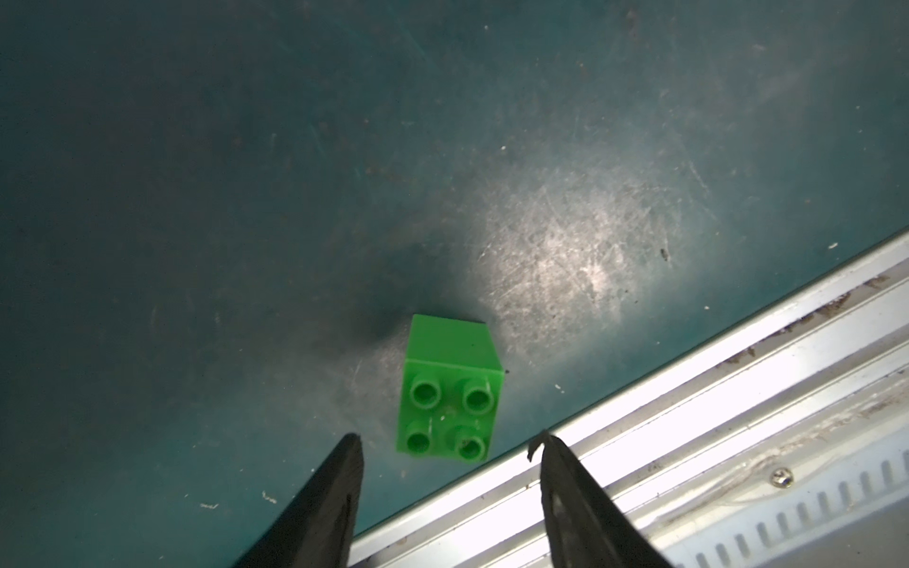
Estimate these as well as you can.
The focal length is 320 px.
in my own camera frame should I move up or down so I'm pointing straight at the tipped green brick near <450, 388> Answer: up
